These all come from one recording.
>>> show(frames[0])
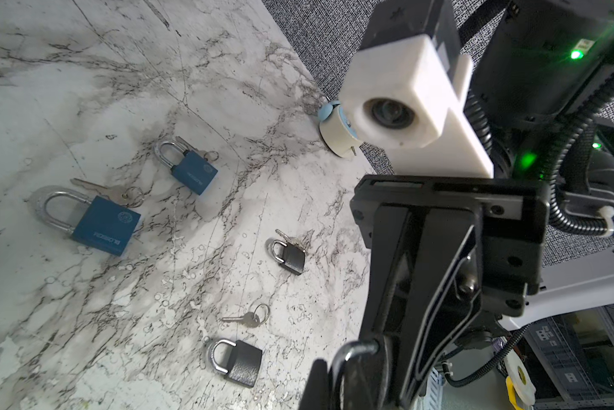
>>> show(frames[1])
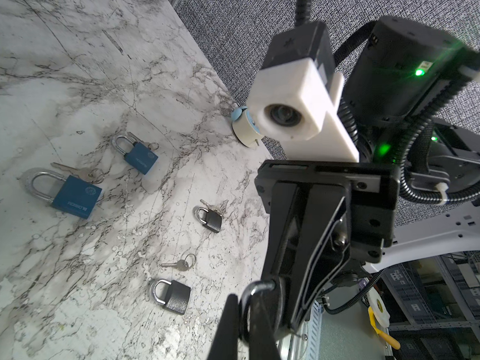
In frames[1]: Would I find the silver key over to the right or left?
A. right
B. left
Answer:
B. left
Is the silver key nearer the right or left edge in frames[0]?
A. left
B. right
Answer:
A. left
